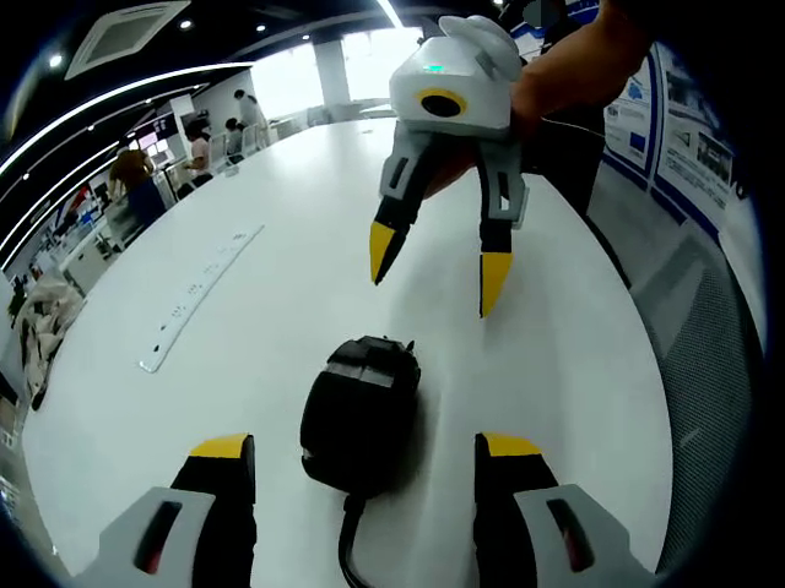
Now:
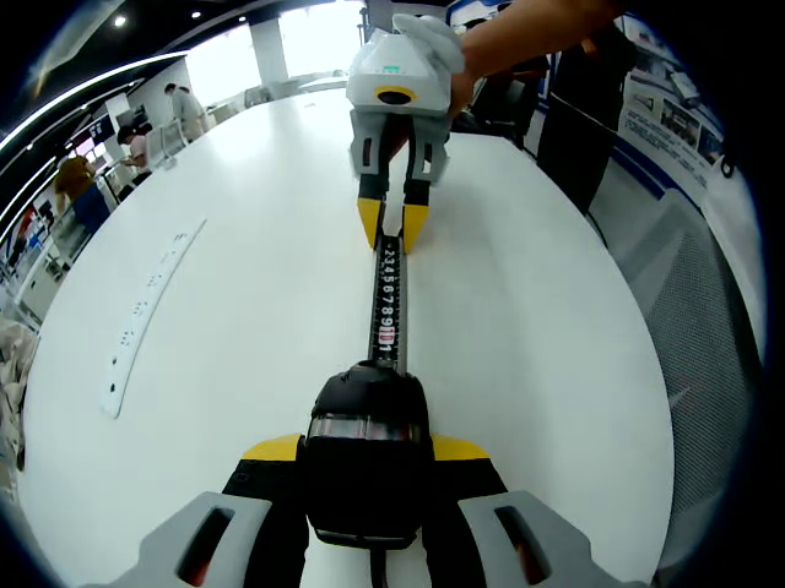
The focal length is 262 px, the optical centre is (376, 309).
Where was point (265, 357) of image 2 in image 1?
[299, 342]
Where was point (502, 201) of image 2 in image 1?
[530, 236]
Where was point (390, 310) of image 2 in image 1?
moved
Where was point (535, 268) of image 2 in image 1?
[550, 298]
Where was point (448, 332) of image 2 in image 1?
[458, 343]
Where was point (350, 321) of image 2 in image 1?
[375, 324]
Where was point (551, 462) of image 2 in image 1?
hidden
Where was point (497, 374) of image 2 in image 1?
[496, 384]
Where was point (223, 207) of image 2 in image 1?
[281, 217]
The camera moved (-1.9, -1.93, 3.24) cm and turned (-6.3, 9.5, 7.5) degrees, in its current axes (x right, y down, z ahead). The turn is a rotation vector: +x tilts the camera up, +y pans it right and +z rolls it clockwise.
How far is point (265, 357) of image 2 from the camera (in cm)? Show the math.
Same point in image 1: (299, 342)
Lens distortion: too large to triangulate
Depth by eye ≈ 18.4 cm
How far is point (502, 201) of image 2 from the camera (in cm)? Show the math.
Same point in image 1: (530, 236)
Lens distortion: too large to triangulate
Depth by eye ≈ 29.7 cm
